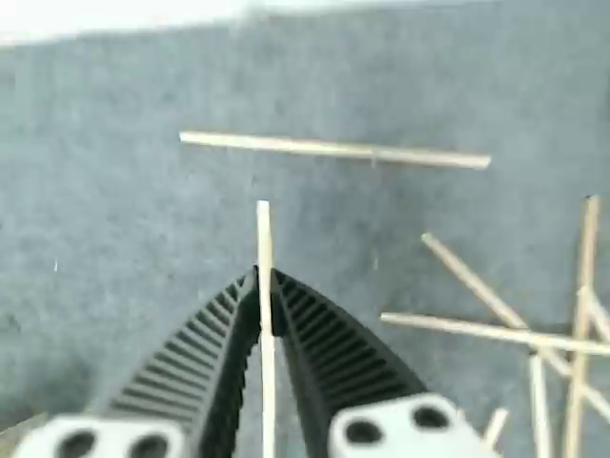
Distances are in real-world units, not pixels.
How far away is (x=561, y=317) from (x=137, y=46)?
1.031 ft

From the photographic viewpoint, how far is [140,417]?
0.263 feet

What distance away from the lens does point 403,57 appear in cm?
28.5

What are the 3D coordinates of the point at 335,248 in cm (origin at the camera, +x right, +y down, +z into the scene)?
(2.0, 1.1, 25.5)

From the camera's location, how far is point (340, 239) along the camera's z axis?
0.839ft

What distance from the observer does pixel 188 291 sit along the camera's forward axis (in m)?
0.25

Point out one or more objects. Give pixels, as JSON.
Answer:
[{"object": "wooden chopstick", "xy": [264, 235]}]

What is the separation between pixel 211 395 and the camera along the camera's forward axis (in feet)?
0.28

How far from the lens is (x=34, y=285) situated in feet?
0.83

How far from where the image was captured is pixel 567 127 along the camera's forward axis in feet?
0.89

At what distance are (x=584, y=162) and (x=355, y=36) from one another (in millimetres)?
165

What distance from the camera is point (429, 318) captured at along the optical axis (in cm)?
24.3

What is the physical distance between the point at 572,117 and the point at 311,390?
10.62 inches

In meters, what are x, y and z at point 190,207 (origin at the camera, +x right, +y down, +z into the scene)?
(-0.069, -0.014, 0.264)

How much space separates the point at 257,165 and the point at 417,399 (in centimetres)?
20.9

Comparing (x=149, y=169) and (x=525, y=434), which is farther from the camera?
(x=149, y=169)

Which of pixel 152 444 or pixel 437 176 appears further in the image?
pixel 437 176
